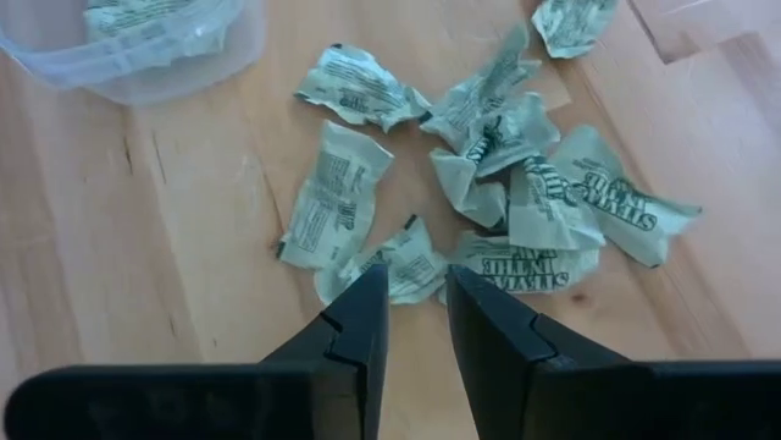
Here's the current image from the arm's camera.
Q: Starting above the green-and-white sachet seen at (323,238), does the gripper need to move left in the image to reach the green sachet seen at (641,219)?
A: no
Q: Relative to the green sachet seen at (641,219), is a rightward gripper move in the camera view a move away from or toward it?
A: toward
